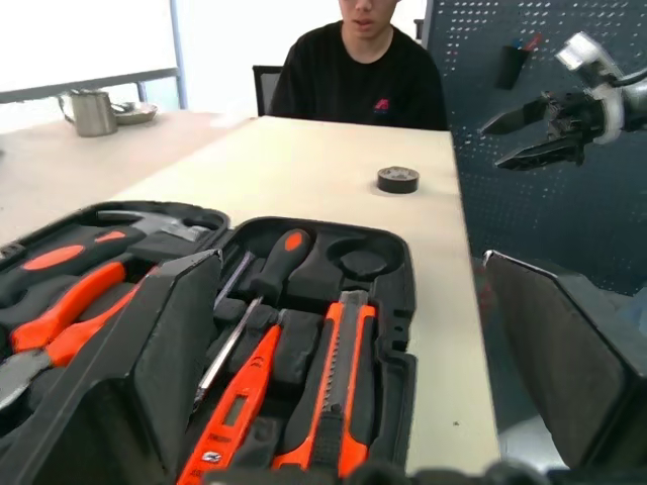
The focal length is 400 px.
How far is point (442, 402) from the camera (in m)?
0.212
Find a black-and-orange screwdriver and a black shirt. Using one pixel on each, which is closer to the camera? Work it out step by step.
Black-and-orange screwdriver: at (329, 429), depth ≈ 17.4 cm
Black shirt: at (325, 85), depth ≈ 96.3 cm
Compare the depths: 17.4 < 96.3
Closer to the camera: black-and-orange screwdriver
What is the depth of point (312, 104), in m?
0.997
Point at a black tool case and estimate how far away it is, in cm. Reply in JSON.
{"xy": [108, 418], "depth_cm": 6.0}
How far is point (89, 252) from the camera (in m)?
0.286
